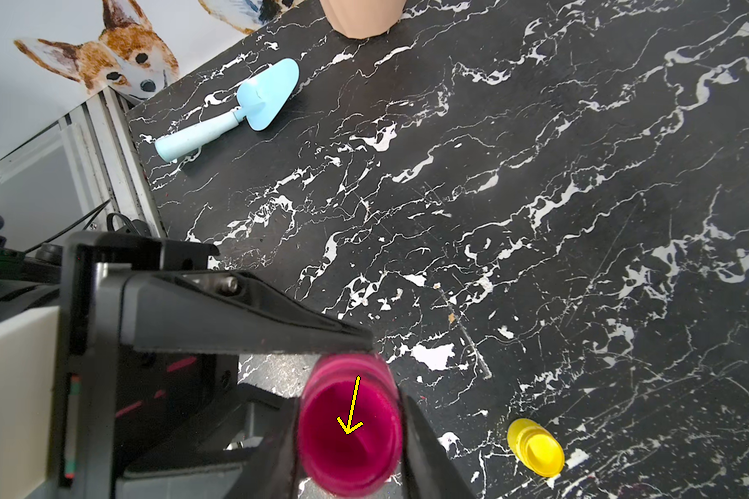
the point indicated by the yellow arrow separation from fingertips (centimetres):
0.9
